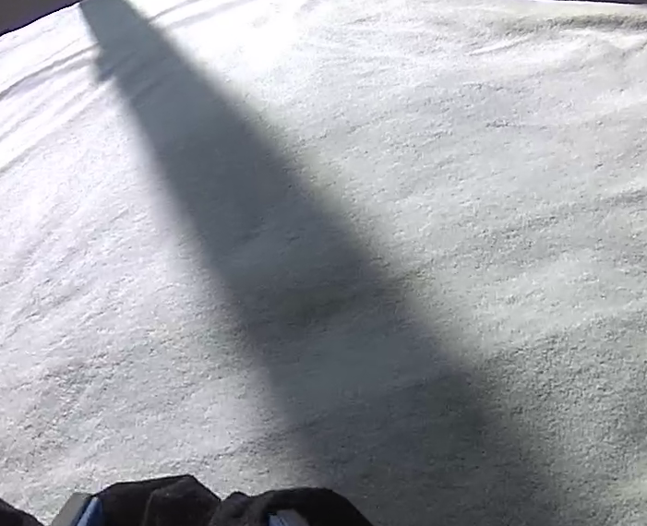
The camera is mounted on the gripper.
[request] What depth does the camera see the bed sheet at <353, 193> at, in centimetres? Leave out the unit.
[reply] 29.7
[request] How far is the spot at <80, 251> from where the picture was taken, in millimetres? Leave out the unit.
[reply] 336
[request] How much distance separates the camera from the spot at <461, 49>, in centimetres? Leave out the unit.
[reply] 38.4
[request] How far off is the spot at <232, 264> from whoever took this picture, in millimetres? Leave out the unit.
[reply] 281
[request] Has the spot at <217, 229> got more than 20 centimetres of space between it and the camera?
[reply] Yes
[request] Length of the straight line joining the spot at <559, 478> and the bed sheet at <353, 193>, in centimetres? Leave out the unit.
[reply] 16.6
